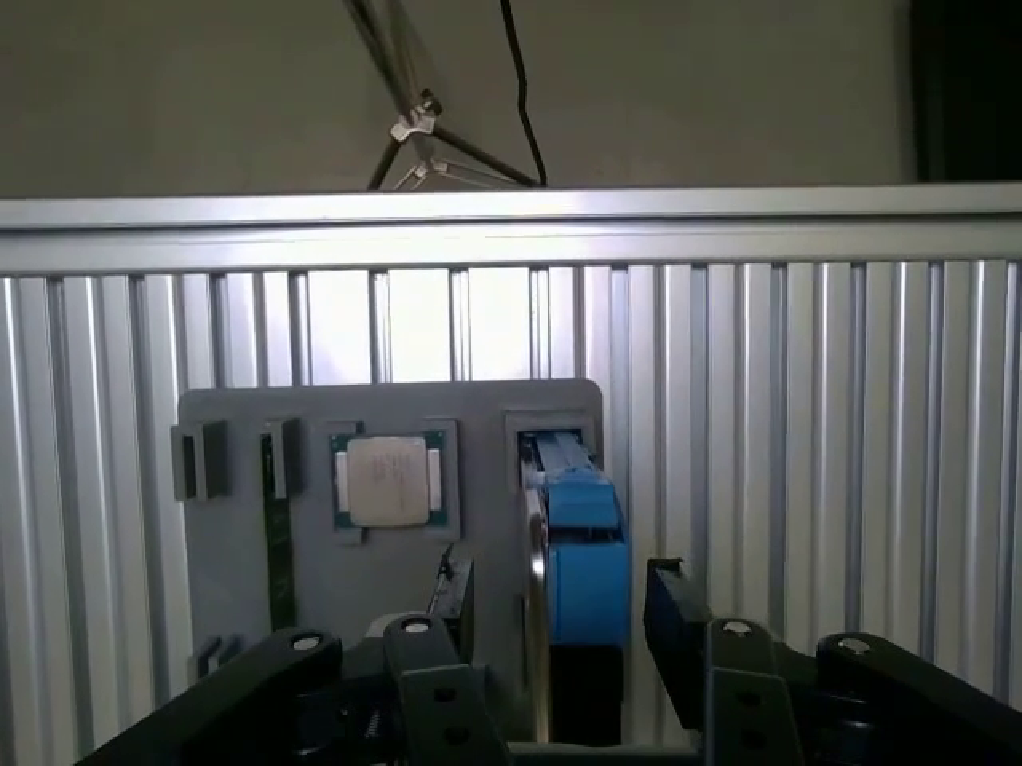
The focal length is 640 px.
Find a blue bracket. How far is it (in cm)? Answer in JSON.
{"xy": [591, 562], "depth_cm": 16.3}
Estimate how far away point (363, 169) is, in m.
1.092
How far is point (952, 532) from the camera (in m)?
0.325
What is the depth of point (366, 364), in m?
0.316
